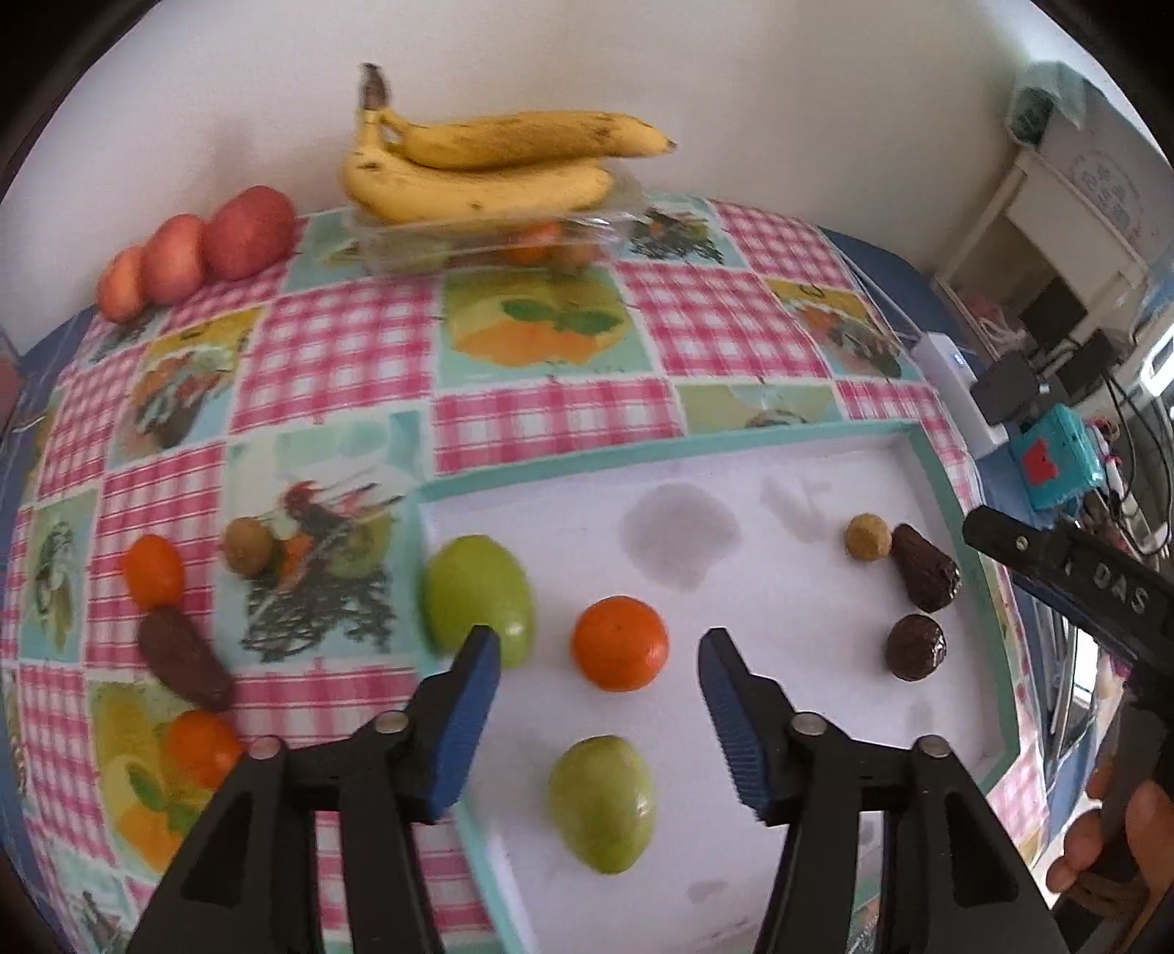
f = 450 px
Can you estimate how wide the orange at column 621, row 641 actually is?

3.5 centimetres

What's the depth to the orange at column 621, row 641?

15.3 centimetres

